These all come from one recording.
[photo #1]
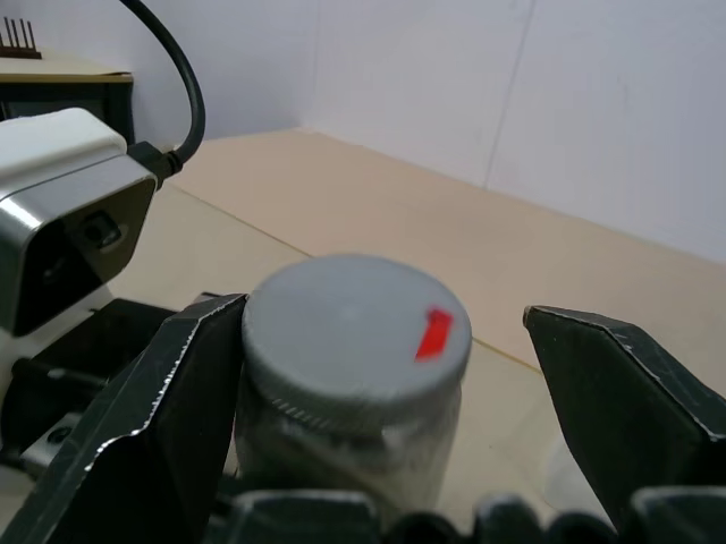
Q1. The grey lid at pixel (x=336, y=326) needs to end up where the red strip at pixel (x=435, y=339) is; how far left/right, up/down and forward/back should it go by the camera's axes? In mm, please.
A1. Right by 19 mm, down by 3 mm, back by 1 mm

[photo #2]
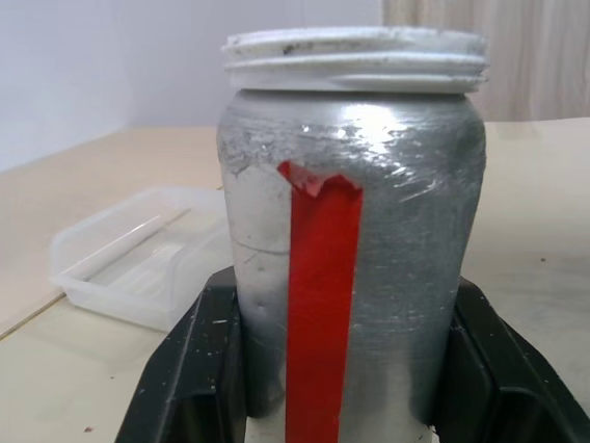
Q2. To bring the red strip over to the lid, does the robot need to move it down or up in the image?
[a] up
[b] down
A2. a

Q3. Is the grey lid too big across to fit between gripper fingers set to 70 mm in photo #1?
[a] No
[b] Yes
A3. a

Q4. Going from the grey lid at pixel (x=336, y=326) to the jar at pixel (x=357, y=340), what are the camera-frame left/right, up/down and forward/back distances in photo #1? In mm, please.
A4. Right by 4 mm, down by 2 mm, back by 3 mm

